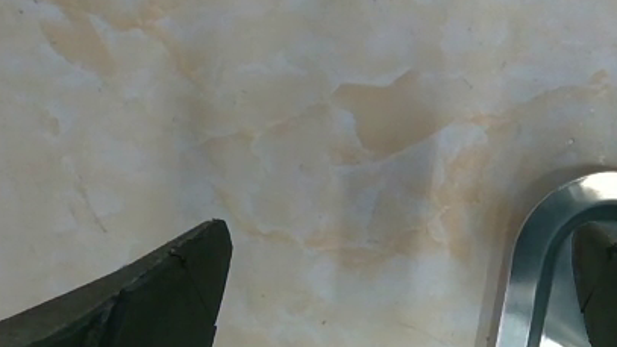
so is the tray @ (511, 300) left of the tool tip or what
Write 1 for yes and 0 for no.
0
